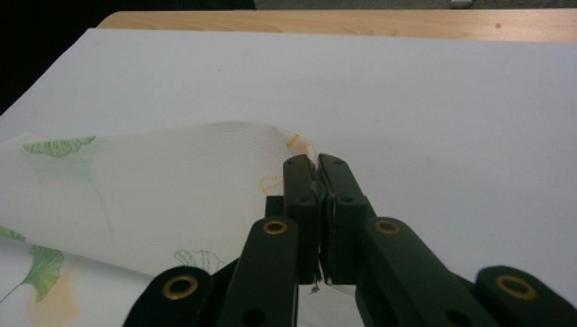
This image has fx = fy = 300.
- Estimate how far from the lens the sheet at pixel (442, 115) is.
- The camera is 185 mm from the sheet at pixel (442, 115).
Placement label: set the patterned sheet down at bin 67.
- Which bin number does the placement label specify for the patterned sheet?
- Bin 67.
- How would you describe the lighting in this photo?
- Rather dim and muted.
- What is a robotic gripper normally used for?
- It is normally used for grasping, holding and moving objects.
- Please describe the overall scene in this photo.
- A black two-fingered gripper is closed on part of a thin, pale sheet decorated with green and orange leaf-like designs. The sheet lies over a plain white surface. A strip of light wood is visible beyond it, and the upper left corner is dark.
